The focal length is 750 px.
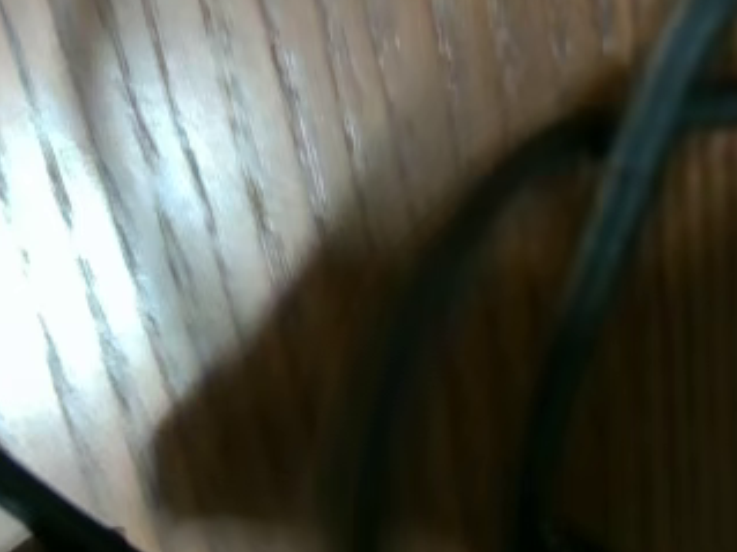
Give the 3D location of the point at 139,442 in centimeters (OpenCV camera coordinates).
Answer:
(-3.1, 2.3, 10.0)

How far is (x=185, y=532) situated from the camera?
0.104 meters

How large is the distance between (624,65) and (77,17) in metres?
0.059

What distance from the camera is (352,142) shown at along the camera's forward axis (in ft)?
0.277

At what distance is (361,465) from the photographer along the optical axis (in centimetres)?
9.8

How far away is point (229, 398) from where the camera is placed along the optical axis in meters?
0.096

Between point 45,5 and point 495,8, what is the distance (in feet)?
0.162

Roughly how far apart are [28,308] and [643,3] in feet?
0.263

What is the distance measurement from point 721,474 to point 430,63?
0.060 metres

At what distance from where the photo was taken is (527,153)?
83 millimetres

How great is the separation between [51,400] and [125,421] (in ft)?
0.035

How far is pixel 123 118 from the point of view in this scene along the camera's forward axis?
3.37 inches

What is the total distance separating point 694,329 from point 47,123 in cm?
7.9

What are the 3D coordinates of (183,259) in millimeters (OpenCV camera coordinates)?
(-23, -2, 91)

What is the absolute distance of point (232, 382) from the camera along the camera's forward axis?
9.6 centimetres

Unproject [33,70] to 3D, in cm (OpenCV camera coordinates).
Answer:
(-3.9, -2.4, 8.5)

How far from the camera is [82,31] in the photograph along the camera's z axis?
8.3 cm

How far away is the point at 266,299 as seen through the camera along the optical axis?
91 mm
